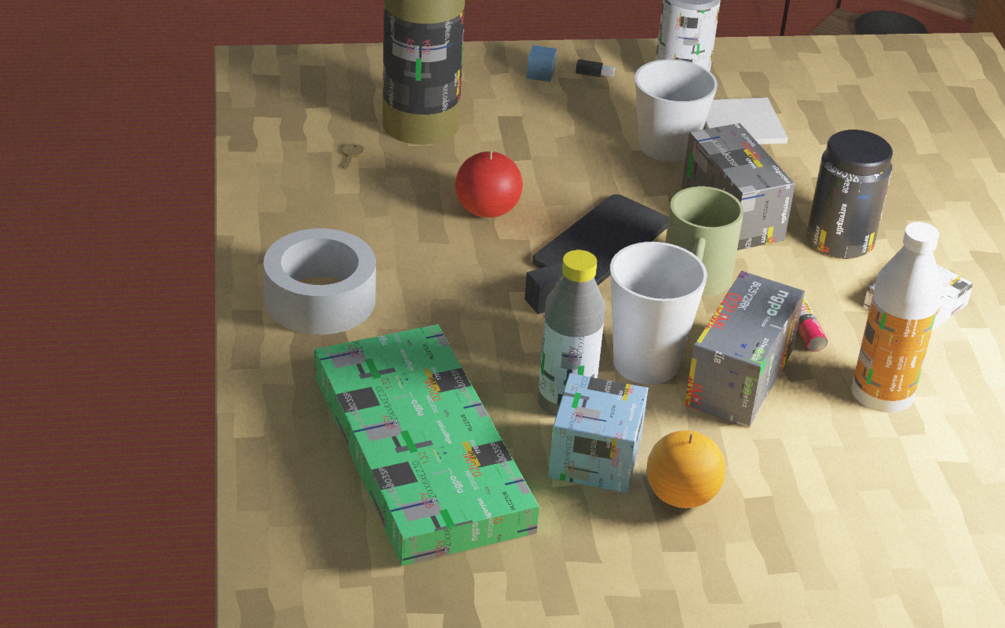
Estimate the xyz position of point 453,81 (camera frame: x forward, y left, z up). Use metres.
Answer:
(1.985, 0.054, 0.258)

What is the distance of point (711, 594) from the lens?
150.8cm

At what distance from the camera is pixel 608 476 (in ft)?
5.21

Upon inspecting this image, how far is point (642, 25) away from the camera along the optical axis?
147.79 inches

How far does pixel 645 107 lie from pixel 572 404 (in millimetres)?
504

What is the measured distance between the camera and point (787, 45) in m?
2.23

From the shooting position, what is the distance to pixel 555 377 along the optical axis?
5.398ft

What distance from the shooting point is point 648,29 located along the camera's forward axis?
3742mm

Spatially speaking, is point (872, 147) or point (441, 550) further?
point (872, 147)

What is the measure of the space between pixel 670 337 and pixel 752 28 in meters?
2.22

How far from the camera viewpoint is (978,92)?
2172 mm

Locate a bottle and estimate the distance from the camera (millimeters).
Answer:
[899, 323], 1636 millimeters

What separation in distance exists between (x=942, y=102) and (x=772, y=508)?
0.76m

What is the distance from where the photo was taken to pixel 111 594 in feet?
8.04

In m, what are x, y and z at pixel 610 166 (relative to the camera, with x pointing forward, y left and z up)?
(2.004, -0.121, 0.166)

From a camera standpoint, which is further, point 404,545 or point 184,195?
point 184,195

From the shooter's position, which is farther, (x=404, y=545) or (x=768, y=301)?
(x=768, y=301)

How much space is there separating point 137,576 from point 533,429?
1.01 m
